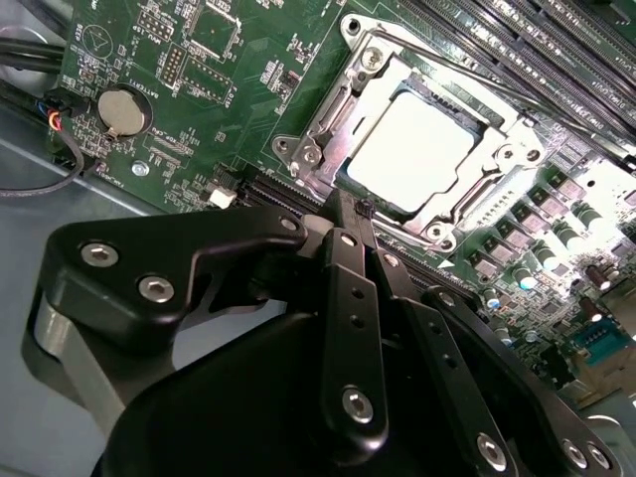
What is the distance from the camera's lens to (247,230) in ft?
0.326

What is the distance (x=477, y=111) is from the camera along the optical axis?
16.2cm

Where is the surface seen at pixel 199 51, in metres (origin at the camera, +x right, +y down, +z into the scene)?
(-0.047, -0.074, 0.157)

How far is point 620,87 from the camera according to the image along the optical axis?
0.150 m

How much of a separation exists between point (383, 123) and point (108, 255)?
0.119 meters

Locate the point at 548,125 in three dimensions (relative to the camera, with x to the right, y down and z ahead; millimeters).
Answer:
(97, -46, 162)

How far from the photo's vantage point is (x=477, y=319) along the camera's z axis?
113mm

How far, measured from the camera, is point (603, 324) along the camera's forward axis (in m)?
0.213

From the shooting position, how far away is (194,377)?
0.064m

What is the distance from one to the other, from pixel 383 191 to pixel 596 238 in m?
0.110

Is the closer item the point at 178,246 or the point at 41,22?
the point at 178,246

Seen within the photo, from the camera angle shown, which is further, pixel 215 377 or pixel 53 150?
pixel 53 150

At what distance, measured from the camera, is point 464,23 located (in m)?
0.143

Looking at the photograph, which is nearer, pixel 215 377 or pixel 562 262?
pixel 215 377

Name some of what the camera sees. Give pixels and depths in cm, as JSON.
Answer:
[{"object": "cpu cover", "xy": [476, 195], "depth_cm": 17.7}, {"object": "coin battery", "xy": [124, 110], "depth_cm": 16.6}, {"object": "thin metal lever rod", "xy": [497, 83], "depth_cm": 15.4}]

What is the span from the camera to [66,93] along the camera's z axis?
0.543 feet

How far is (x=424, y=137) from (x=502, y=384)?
0.332ft

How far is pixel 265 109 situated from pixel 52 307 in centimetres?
12.1
